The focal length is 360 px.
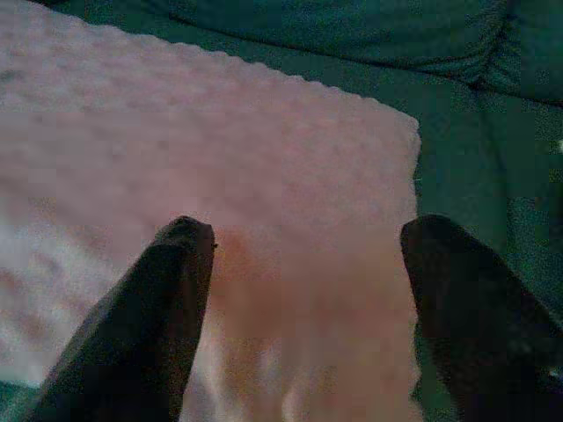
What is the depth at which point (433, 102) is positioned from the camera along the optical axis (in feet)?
1.171

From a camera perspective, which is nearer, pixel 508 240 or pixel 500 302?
pixel 500 302

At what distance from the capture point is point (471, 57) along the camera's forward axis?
1.259 ft

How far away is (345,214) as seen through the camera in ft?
0.562

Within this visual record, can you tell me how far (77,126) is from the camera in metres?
0.167

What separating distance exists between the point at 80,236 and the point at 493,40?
435 millimetres

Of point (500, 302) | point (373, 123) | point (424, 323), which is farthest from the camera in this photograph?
point (373, 123)

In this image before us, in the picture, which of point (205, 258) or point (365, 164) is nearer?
point (205, 258)

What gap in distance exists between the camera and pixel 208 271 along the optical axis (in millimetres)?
94

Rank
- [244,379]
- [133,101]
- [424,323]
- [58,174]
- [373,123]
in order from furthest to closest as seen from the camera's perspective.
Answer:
[373,123] → [133,101] → [58,174] → [244,379] → [424,323]

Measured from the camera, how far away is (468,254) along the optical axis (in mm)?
72

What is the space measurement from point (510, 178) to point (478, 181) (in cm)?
3.3

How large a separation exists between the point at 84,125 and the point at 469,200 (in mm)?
265

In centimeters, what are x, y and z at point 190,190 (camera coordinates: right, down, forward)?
(-3.9, -0.7, 14.9)

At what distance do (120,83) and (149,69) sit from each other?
24 millimetres

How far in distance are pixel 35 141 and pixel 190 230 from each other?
11.3 cm

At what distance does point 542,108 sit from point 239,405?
42.4cm

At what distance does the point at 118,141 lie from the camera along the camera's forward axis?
164mm

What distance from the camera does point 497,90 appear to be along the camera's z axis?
400 mm

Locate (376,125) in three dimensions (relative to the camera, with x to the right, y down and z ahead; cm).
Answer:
(6.4, -5.7, 24.2)

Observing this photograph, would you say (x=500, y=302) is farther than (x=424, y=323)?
No

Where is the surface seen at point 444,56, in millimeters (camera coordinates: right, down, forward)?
(177, -165, 383)

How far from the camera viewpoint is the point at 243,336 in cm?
11.1
